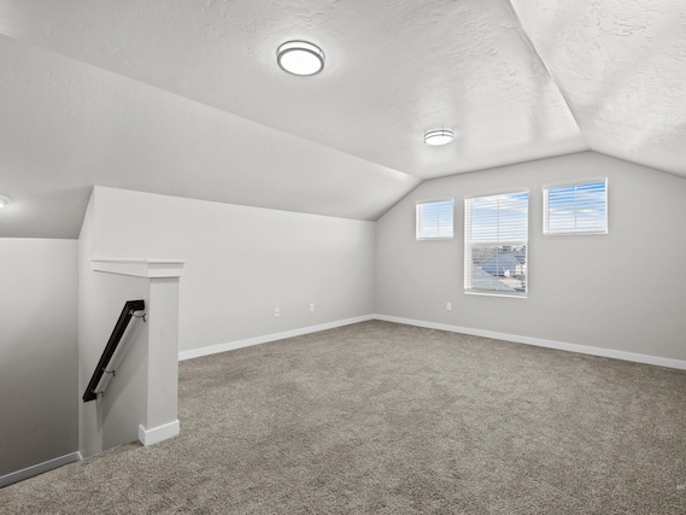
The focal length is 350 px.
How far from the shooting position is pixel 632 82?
207 centimetres

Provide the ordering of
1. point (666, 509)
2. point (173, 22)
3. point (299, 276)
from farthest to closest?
1. point (299, 276)
2. point (173, 22)
3. point (666, 509)

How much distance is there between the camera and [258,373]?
3598mm

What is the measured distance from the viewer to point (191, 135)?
331 cm

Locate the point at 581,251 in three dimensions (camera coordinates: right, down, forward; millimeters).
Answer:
(2944, -73, 4200)

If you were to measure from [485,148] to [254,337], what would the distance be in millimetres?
3813

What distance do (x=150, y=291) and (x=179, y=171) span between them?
6.12 feet

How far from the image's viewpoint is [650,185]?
3.74 metres

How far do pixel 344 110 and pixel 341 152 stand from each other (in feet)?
4.04

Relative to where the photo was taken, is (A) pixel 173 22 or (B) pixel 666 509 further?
(A) pixel 173 22

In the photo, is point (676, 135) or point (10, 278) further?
point (10, 278)

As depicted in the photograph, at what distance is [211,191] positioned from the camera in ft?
13.7

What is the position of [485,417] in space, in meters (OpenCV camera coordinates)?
(1.06, 1.20, 2.56)

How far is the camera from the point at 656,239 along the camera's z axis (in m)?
3.71

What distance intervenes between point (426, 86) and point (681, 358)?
3.92 metres

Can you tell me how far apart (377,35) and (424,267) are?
4.19 m

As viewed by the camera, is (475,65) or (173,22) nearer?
(173,22)

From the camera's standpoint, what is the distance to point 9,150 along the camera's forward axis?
2.79m

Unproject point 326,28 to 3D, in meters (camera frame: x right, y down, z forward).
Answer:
(-0.09, -1.28, 1.95)

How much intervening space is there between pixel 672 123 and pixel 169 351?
3.83 metres

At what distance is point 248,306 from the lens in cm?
473

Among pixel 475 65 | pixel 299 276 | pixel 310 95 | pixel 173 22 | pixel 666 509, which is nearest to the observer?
pixel 666 509

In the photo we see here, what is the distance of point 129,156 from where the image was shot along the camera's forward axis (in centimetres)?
329
